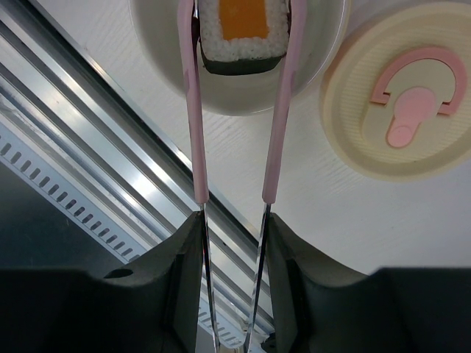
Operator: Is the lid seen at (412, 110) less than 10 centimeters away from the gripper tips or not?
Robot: no
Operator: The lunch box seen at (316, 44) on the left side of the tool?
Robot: no
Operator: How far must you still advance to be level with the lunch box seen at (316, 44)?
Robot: roughly 8.8 centimeters
